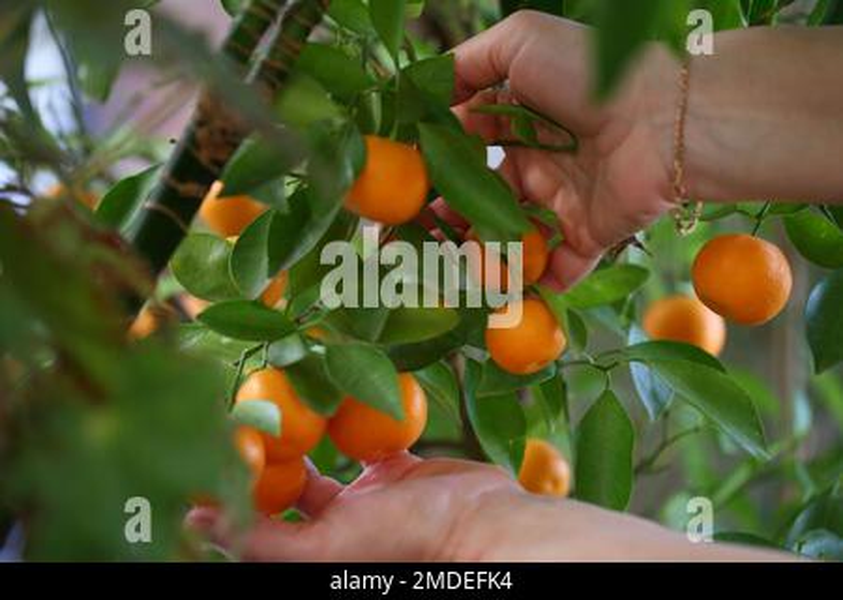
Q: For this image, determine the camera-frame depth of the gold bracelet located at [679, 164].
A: about 80.9 centimeters
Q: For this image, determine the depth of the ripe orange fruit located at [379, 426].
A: about 70.0 centimeters
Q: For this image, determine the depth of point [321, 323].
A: about 70.4 centimeters
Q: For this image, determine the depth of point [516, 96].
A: about 78.3 centimeters
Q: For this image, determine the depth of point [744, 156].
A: about 79.2 centimeters
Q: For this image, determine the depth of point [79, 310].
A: about 47.7 centimeters
